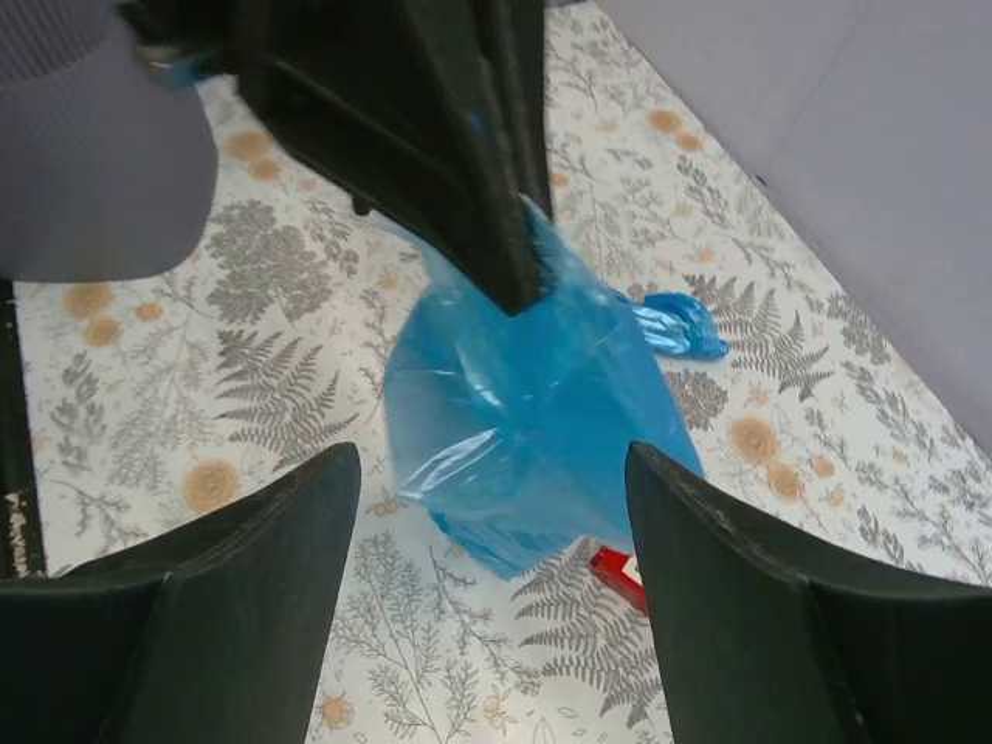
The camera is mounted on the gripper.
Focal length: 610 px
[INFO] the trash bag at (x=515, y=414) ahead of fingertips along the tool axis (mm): 16
